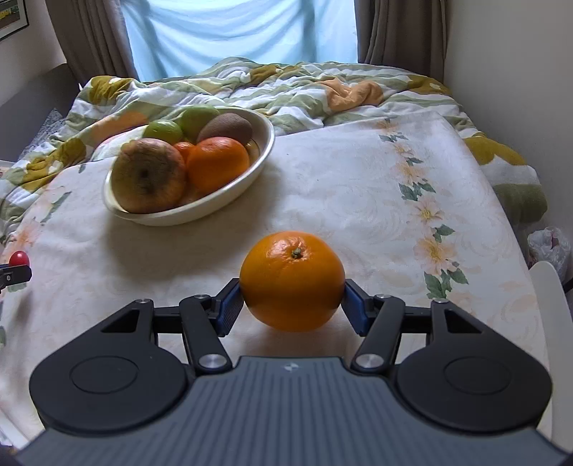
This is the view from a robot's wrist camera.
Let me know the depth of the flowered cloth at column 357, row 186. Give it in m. Around 0.238 m.
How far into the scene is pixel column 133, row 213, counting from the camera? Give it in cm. Around 20.0 cm.
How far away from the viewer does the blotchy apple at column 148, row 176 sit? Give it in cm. Around 19.3 cm.
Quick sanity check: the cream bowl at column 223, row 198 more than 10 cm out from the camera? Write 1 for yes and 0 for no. 1
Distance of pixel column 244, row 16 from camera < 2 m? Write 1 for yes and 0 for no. 1
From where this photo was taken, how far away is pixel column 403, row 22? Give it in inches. Around 35.9 in.
